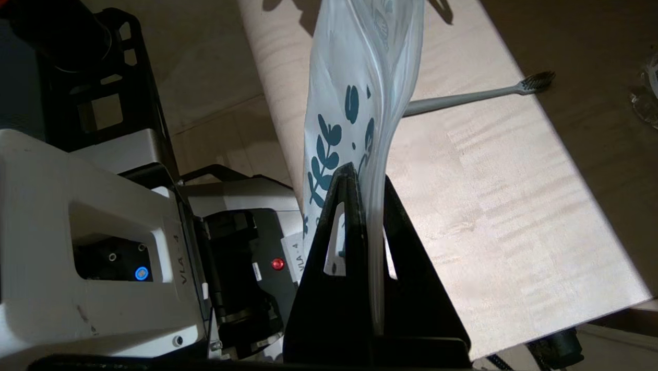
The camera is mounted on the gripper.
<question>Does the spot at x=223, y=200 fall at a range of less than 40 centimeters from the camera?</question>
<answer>no</answer>
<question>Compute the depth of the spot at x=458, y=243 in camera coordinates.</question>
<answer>about 24.7 centimeters</answer>
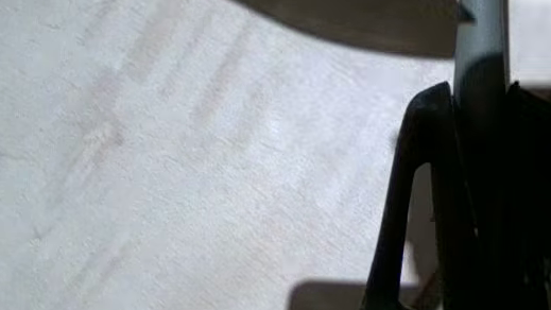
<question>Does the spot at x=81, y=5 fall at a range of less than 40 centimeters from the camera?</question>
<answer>yes</answer>
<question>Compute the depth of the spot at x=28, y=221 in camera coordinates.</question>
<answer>about 18.4 centimeters</answer>
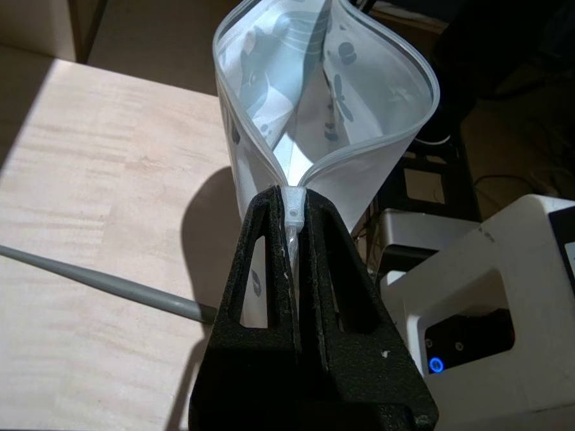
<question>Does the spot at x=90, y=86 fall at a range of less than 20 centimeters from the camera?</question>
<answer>no</answer>
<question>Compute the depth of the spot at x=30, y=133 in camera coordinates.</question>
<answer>about 29.7 centimeters</answer>
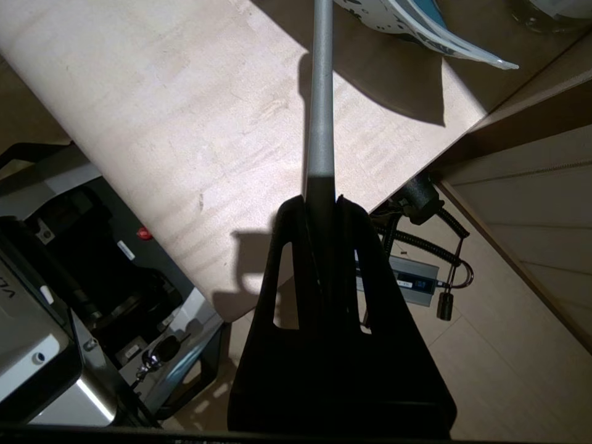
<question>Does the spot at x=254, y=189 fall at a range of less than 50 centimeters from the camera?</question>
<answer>yes</answer>
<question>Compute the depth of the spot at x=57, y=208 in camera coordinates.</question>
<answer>about 75.5 centimeters</answer>
